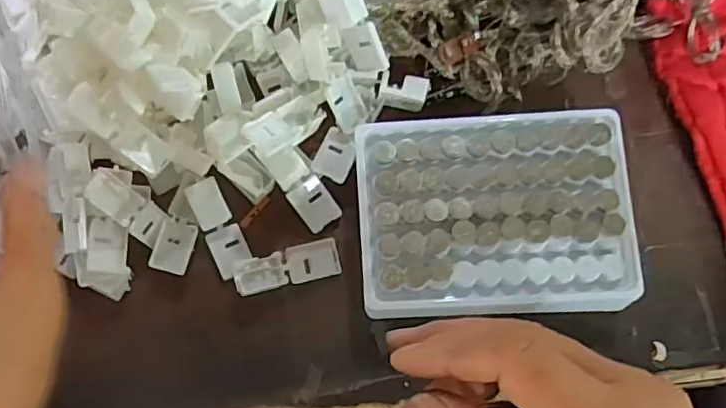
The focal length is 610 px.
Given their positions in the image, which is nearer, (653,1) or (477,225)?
(477,225)

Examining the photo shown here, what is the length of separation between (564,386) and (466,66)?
0.197 metres

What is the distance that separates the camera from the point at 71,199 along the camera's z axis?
0.295 m

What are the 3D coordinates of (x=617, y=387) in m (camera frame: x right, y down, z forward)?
(0.079, 0.059, 0.200)

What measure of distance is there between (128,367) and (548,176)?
23.6 cm

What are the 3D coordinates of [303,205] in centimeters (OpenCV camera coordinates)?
(-3.3, 0.2, 32.1)

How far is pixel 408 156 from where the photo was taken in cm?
31.8

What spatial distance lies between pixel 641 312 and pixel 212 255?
0.224 meters

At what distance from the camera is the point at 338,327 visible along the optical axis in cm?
31.6

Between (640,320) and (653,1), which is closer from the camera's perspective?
(640,320)

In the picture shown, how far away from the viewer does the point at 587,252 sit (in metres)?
0.312

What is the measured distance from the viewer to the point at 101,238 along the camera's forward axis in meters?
0.300

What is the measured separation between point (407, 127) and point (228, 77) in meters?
0.095

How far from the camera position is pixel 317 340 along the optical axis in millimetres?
312

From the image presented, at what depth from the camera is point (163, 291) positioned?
0.314m

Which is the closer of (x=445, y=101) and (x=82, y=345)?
(x=82, y=345)

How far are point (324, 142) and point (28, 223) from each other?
0.159 meters

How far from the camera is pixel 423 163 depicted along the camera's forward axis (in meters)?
0.317

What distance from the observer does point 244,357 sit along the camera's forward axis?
0.308 m

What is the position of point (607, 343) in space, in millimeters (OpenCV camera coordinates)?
(122, 73, 322)

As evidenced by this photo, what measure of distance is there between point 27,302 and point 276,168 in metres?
0.139
